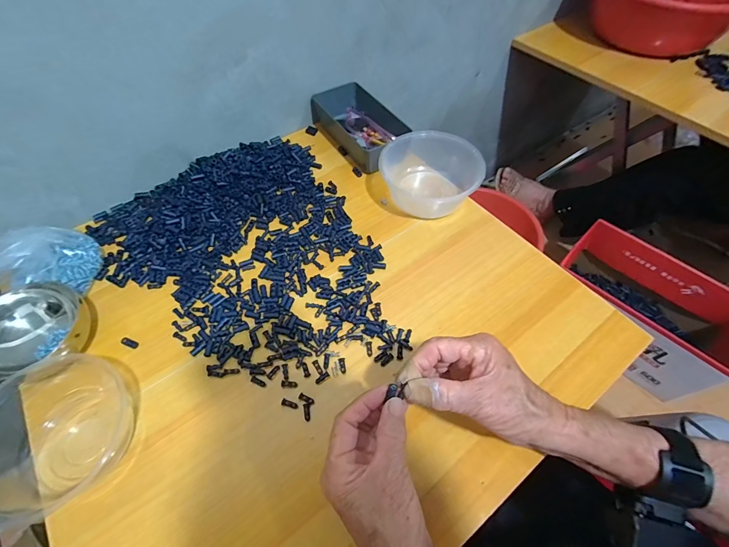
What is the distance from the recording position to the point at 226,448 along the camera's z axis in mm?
335

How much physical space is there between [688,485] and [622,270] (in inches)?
31.38

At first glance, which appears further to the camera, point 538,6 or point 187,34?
point 538,6

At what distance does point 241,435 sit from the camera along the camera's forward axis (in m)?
0.343

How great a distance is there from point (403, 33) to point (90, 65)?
47.3 cm

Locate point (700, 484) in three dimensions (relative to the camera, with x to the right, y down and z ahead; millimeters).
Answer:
(245, 154, 252)

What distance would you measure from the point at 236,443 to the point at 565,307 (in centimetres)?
40.0

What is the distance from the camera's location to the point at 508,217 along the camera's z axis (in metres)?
1.011

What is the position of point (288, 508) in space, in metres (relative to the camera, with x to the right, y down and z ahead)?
(-0.068, 0.210, 0.308)

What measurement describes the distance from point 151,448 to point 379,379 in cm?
23.6

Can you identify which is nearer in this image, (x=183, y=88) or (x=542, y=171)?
(x=183, y=88)

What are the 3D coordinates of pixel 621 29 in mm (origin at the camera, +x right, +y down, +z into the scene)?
(557, -528, 748)

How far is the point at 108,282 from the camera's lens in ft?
1.460

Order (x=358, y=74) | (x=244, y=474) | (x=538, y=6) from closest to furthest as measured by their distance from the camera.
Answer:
1. (x=244, y=474)
2. (x=358, y=74)
3. (x=538, y=6)

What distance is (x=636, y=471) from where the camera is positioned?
0.262 m

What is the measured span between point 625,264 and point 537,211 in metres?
0.289

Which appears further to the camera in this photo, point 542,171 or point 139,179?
point 542,171

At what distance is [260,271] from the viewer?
452 millimetres

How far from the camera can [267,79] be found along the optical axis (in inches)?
20.58

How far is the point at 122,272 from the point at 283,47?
38.8 centimetres

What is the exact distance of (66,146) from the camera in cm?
43.3

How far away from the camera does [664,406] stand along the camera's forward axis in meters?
0.817

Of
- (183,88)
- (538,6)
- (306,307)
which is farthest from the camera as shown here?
(538,6)
